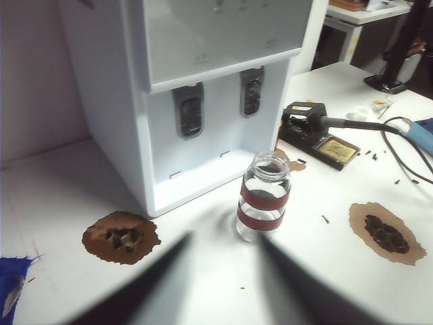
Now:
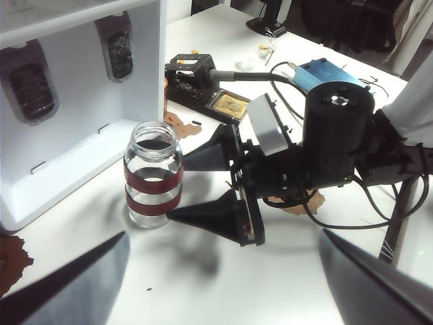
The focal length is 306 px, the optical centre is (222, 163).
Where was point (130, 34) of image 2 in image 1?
[262, 82]
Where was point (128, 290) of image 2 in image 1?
[226, 284]
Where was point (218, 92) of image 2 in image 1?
[326, 137]
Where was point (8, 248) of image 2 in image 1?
[145, 229]
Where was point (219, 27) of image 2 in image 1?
[335, 81]
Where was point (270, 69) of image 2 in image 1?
[383, 122]
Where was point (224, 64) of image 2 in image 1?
[336, 113]
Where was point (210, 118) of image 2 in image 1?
[315, 158]
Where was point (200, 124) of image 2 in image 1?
[305, 162]
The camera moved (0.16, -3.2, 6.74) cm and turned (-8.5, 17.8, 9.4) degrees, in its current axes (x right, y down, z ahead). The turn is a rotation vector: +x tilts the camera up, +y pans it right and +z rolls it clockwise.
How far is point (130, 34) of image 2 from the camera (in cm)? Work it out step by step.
Same point in image 1: (262, 82)
Lens distortion: small
Without the rotation = (262, 82) rotated by (8.5, -17.8, -9.4) degrees = (147, 31)
Disparity in x = 147 − 130 = 17 px
Pixels from centre = 147 − 222 = -75 px
Depth = (focal length × move right − pixels from centre × move ahead) ÷ disparity = (306 × 0.16 − (-75) × 6.74) ÷ 17 = (48.96 − (-505.5)) ÷ 17 = 554.46 ÷ 17 = 32.6 cm
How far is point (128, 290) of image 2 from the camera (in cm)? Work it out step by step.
Same point in image 1: (226, 284)
Lens distortion: small
Without the rotation = (226, 284) rotated by (8.5, -17.8, -9.4) degrees = (147, 243)
Disparity in y = 243 − 290 = -47 px
Pixels from centre = 243 − 163 = 80 px
Depth = (focal length × move down − pixels from centre × move ahead) ÷ disparity = (306 × (-3.2) − 80 × 6.74) ÷ (-47) = (-979.2 − 539.2) ÷ (-47) = -1518.4 ÷ (-47) = 32.3 cm
